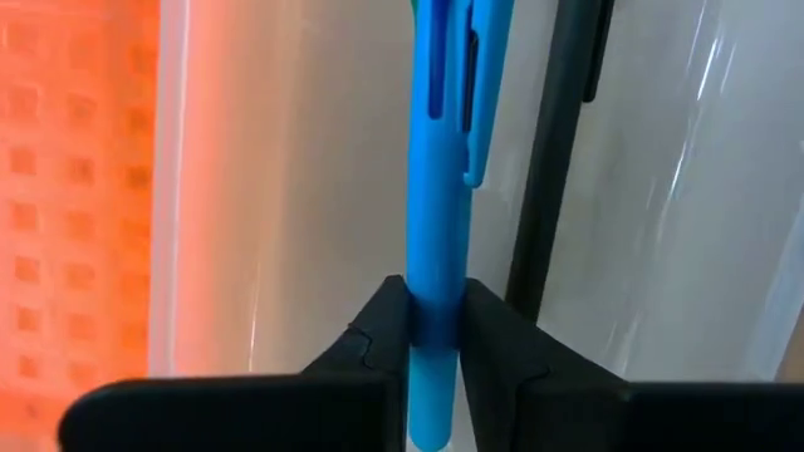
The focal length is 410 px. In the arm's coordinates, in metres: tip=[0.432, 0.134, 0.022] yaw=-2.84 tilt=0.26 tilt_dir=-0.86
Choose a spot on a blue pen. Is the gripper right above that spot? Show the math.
Blue pen: pixel (461, 25)
Where the gripper would land: (442, 300)
Gap right in the image ≈ 0.003 m
Gap up in the image ≈ 0.062 m
Image right, in the arm's axes = (cos(yaw), sin(yaw)) = (cos(-2.84), sin(-2.84)) = (-0.955, -0.297)
Image up, in the arm's axes = (-sin(yaw), cos(yaw)) = (0.297, -0.955)
Move = gap right × image right + gap up × image up = 0.003 × (-0.955, -0.297) + 0.062 × (0.297, -0.955) = (0.016, -0.060) m
New position = tip + move = (0.432, 0.134) + (0.016, -0.060) = (0.448, 0.074) m
Distance to move = √(0.016² + (-0.060)²) = 0.062 m
Lined up (within 0.02 m)? 0.062 ≥ 0.02, so no
